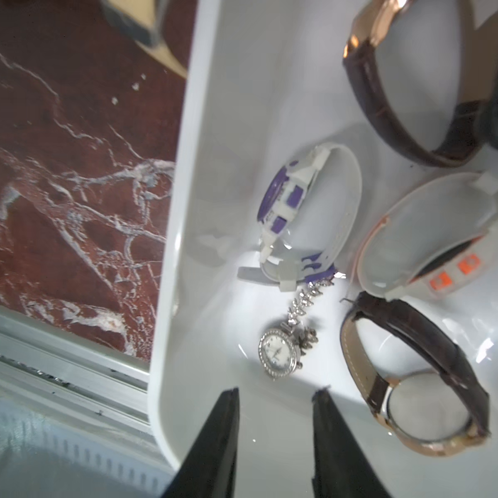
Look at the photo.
the brown-strap watch near (x=428, y=388) L/R of the gripper: Right.
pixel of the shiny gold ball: Can't see any shiny gold ball.
pixel of the white storage box: (x=177, y=215)
